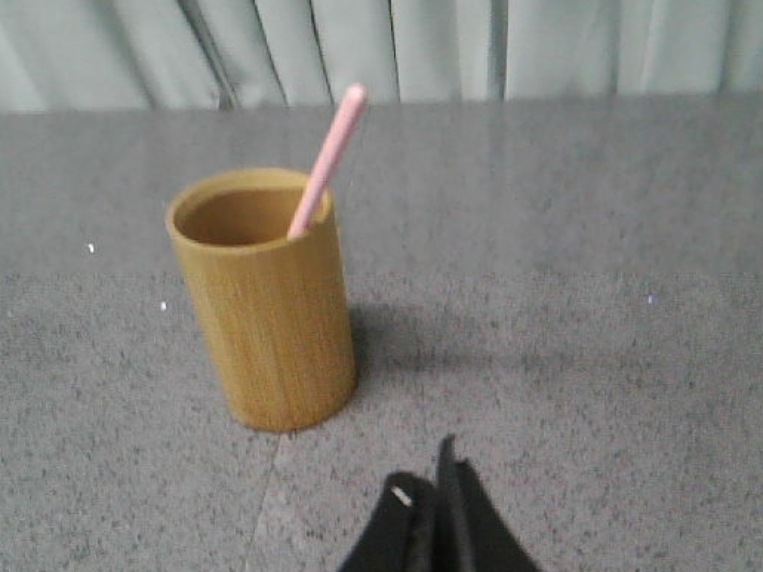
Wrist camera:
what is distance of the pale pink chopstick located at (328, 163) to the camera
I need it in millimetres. ~309 mm
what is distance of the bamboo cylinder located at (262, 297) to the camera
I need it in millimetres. ~352 mm
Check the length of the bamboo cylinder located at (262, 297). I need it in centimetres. ~14.5 cm
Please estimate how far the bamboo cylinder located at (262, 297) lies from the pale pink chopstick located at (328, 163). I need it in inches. ~3.1 in
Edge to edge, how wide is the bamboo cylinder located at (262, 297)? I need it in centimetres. ~7.8 cm
